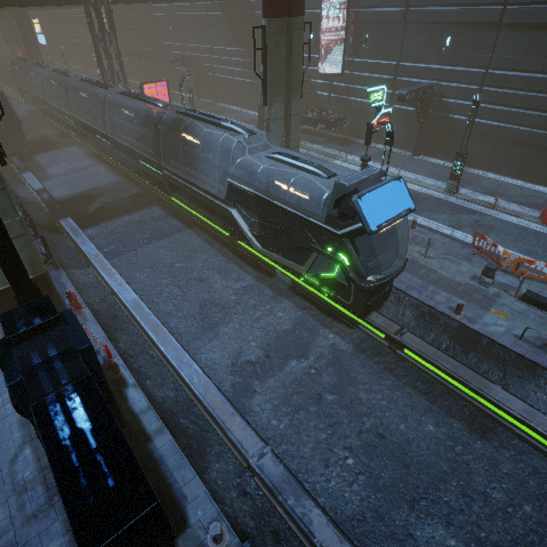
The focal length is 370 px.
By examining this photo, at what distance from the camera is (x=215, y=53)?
39.6 meters

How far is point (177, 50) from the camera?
148 feet

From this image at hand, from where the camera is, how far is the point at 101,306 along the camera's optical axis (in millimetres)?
15357

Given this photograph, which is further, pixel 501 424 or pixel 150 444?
pixel 501 424

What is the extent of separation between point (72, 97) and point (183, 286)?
78.0 ft

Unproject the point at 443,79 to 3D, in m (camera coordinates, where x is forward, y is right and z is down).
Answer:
(23.84, 11.09, -12.77)

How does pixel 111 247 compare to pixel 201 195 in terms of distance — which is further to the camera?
pixel 111 247

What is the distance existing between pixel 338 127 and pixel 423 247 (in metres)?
16.4

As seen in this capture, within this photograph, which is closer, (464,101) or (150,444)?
(150,444)

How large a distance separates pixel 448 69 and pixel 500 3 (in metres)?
3.97

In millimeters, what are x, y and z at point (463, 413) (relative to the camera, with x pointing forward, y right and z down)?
(11926, 5866, 4333)

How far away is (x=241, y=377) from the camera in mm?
12954

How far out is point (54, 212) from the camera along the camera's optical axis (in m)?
21.4

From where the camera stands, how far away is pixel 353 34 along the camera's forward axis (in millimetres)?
27188

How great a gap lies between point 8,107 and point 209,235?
22.4 meters

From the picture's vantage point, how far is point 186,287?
665 inches

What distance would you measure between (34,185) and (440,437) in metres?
27.9

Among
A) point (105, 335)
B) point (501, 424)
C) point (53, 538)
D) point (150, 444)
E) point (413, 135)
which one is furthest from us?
point (413, 135)

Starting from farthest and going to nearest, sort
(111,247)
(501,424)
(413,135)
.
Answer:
1. (413,135)
2. (111,247)
3. (501,424)

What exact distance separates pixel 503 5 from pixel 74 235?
26871mm

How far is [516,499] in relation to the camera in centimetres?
1004

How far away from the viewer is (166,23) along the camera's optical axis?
44571mm

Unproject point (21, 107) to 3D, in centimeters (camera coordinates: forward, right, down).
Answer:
(4805, -3516, -2309)
